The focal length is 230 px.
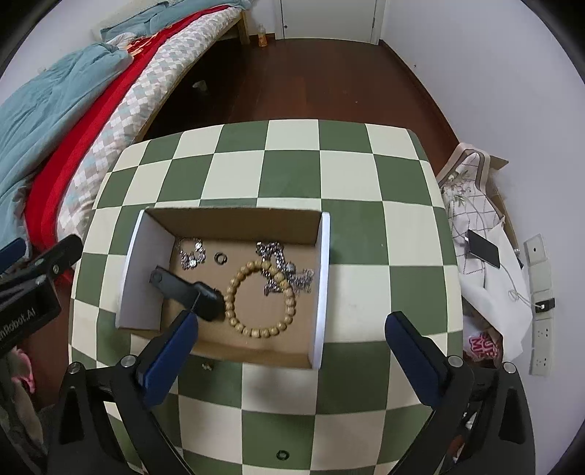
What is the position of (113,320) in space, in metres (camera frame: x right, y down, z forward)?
(-0.232, 0.095, 0.216)

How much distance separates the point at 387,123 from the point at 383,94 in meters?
0.291

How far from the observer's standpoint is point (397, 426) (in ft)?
0.541

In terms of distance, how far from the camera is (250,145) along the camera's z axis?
29.1 centimetres

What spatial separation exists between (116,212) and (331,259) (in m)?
0.324

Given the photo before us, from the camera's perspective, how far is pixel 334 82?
1.019 m

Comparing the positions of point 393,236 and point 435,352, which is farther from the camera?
point 393,236

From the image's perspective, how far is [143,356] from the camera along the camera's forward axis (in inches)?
2.63

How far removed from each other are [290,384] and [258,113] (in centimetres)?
109.1

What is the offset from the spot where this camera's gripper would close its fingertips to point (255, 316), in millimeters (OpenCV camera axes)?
(-37, 31, 86)

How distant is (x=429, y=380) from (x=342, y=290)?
0.160m

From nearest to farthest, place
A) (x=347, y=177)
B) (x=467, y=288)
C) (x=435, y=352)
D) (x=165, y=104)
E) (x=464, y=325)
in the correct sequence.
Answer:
1. (x=435, y=352)
2. (x=347, y=177)
3. (x=467, y=288)
4. (x=464, y=325)
5. (x=165, y=104)

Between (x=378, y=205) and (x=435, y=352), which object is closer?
(x=435, y=352)

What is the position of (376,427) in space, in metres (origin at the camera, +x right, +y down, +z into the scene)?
(0.089, 0.188, 0.168)

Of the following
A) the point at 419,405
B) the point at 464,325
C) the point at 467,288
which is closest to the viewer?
the point at 419,405

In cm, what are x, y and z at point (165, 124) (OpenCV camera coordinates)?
(-69.4, -68.3, 96.5)

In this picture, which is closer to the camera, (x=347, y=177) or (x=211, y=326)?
(x=211, y=326)

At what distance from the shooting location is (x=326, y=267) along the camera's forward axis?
6.23 inches

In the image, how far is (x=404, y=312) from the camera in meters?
0.209

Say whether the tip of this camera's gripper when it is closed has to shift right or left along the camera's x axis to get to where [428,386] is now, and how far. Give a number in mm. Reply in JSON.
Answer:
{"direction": "right", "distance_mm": 50}

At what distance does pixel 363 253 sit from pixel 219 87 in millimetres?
1382

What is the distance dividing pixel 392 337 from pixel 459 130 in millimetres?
1140

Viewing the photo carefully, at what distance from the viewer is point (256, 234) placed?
0.723 feet

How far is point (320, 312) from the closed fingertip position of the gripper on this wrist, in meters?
0.027

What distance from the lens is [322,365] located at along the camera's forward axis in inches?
7.74

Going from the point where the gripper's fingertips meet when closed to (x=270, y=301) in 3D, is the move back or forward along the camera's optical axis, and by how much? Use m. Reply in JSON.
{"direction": "forward", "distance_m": 0.090}

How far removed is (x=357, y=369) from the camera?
0.633ft
